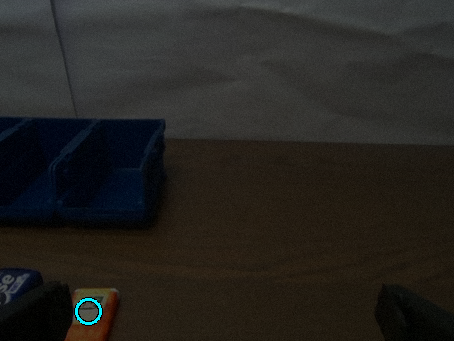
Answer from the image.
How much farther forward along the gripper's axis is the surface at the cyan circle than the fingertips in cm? 10.8 centimetres
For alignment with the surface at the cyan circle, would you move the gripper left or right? left
